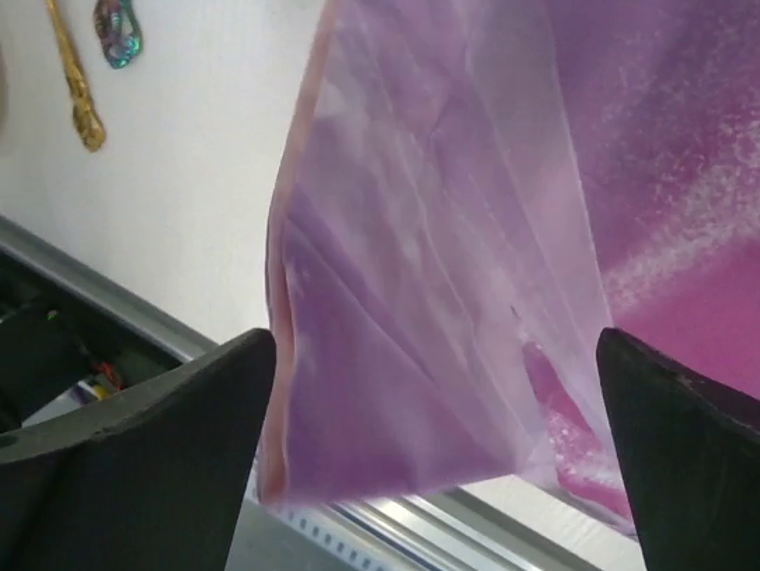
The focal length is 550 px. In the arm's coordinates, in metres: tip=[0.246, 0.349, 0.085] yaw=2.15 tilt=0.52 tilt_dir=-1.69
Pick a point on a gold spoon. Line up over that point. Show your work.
Gold spoon: pixel (89, 125)
Going straight down, the gripper lands at: (510, 228)
Error right in the picture ≈ -0.227 m
Error up in the picture ≈ 0.007 m
Picture right, in the arm's axes = (cos(yaw), sin(yaw)) = (cos(2.15), sin(2.15)) = (-0.547, 0.837)
Picture up, in the arm's axes = (-sin(yaw), cos(yaw)) = (-0.837, -0.547)
Move = error right × picture right + error up × picture up = -0.227 × (-0.547, 0.837) + 0.007 × (-0.837, -0.547) = (0.118, -0.194) m
Goal = tip + move = (0.246, 0.349) + (0.118, -0.194) = (0.364, 0.155) m
Length of the move = √(0.118² + (-0.194)²) = 0.227 m
Lined up before the move (within 0.02 m)? 0.227 ≥ 0.02, so no
